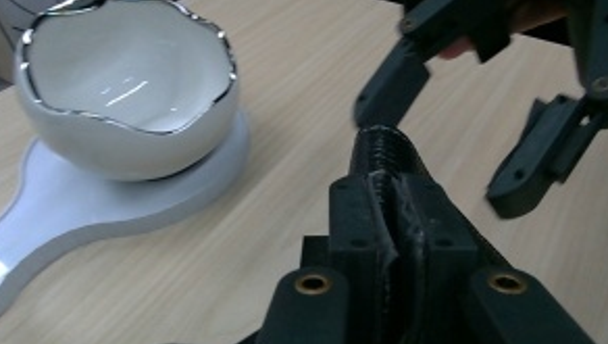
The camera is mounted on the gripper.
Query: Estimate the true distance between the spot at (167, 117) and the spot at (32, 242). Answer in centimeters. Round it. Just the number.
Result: 11
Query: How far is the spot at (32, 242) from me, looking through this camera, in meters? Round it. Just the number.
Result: 0.30
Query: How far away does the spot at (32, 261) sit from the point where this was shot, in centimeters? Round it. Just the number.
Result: 29
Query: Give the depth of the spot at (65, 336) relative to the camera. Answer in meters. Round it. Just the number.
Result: 0.26
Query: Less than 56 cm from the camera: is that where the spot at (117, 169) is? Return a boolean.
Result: true
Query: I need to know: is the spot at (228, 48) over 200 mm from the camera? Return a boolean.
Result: true
